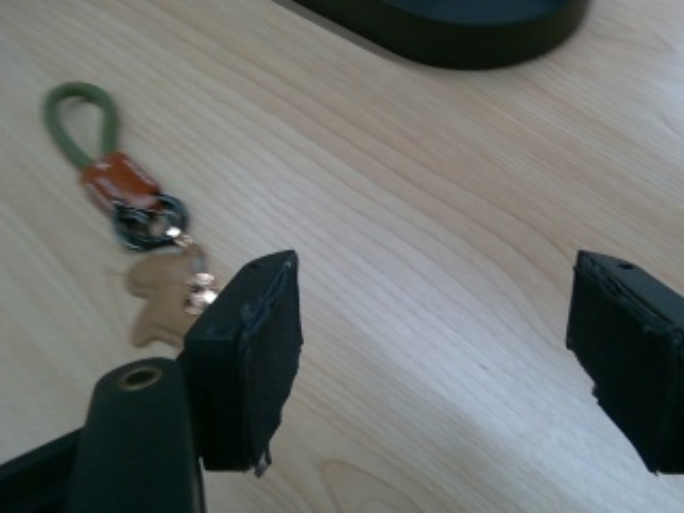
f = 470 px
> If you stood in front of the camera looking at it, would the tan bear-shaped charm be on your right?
yes
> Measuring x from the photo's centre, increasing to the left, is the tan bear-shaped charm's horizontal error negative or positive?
positive
